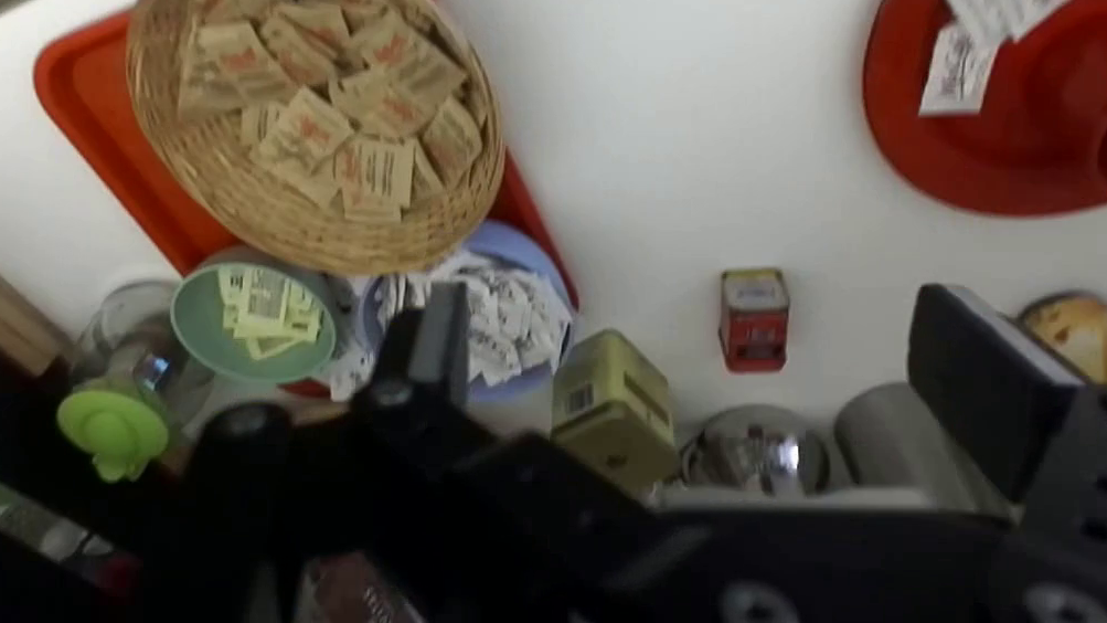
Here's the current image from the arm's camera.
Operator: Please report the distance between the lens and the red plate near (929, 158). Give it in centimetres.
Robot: Approximately 54.2 cm.
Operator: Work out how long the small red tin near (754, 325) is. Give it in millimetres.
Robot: Around 78 mm, longest side.
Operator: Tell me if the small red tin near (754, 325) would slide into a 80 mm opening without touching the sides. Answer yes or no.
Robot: Yes.
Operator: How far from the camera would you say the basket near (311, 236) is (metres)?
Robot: I'd say 0.541 m.
